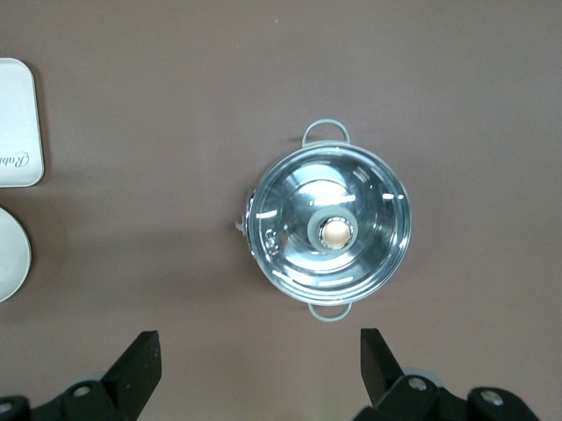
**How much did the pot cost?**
The photo doesn't show what the pot cost.

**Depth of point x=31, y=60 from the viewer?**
590 mm

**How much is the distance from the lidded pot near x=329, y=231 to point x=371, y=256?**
139 mm

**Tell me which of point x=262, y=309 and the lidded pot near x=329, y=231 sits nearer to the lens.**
the lidded pot near x=329, y=231

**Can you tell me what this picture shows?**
A pot with a clear lid and two loop handles sits on a plain brownish-grey surface, with two white objects partly visible at the left edge and black gripper fingers at the bottom.

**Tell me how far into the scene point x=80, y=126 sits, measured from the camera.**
605 mm

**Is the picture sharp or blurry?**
Fairly sharp.

